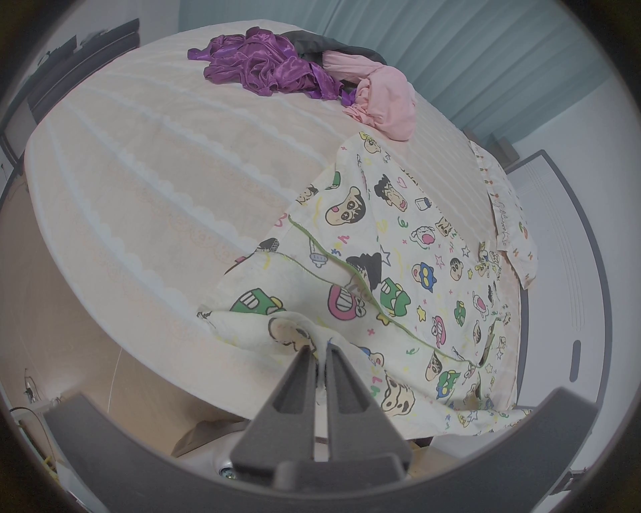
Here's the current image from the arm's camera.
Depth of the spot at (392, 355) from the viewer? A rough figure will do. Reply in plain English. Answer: I'd estimate 0.17 m.
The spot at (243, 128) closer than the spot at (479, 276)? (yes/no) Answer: Yes
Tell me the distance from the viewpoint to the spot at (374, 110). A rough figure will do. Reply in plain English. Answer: The spot at (374, 110) sits about 0.26 m away.
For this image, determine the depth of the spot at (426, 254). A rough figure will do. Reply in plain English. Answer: About 0.25 m from the camera.
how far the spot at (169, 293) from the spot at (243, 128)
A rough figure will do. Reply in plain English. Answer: Somewhere around 0.22 m.
